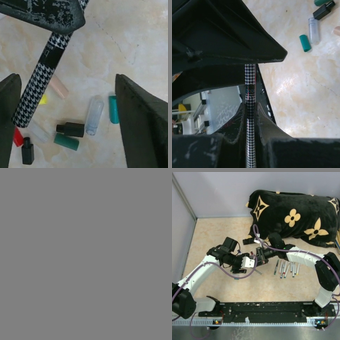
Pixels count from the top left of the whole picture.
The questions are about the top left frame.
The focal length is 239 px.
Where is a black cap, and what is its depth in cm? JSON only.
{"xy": [70, 129], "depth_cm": 28.1}
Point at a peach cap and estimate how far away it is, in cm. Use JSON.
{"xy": [59, 86], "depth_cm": 27.8}
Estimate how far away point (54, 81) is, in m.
0.278
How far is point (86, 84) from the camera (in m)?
0.279
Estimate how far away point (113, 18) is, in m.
0.260
